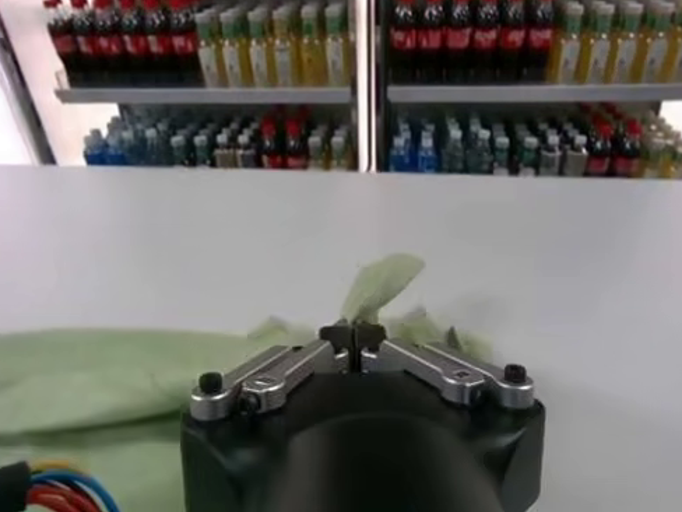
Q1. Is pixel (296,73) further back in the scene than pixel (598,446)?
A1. Yes

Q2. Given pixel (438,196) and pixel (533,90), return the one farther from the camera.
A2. pixel (533,90)

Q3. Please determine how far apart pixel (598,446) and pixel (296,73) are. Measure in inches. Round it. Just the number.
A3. 49

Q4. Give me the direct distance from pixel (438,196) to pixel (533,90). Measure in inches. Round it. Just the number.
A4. 34

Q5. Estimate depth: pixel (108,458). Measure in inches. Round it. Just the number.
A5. 10

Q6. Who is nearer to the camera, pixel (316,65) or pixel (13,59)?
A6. pixel (316,65)

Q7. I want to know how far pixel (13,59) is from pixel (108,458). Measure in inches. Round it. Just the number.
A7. 90

